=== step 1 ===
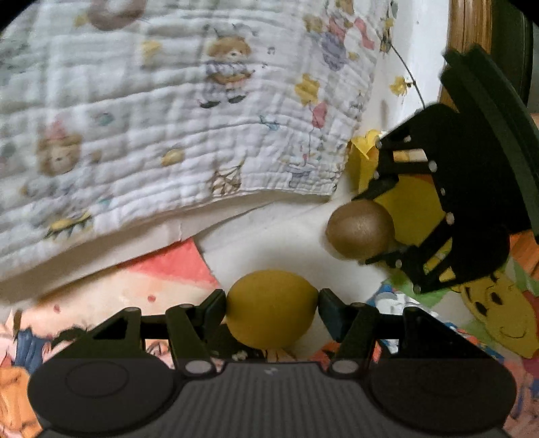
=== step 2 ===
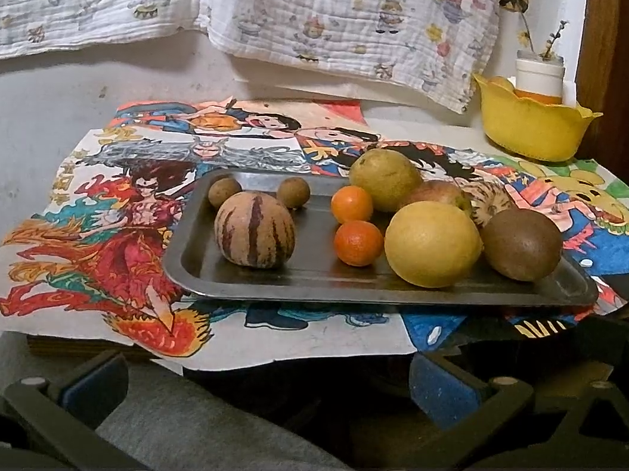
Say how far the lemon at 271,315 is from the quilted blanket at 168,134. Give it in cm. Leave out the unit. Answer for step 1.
13.1
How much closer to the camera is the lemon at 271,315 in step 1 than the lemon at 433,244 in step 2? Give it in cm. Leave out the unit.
11.2
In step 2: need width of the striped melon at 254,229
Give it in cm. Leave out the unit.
5.1
